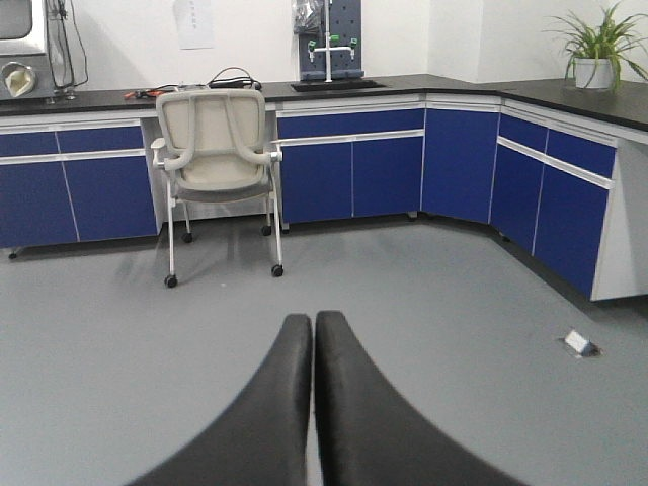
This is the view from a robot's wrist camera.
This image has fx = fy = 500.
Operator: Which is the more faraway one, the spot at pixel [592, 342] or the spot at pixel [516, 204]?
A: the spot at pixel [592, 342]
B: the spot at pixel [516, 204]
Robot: B
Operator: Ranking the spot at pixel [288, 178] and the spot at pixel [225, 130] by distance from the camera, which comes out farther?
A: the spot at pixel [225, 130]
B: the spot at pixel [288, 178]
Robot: B
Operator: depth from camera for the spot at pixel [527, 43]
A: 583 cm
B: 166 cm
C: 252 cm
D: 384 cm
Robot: C
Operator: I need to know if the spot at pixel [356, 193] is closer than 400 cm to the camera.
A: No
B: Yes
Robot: B
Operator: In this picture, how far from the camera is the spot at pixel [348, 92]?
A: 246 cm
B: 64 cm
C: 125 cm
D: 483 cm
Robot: A
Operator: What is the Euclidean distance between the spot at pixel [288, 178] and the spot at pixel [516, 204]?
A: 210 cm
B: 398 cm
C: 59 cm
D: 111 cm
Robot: D
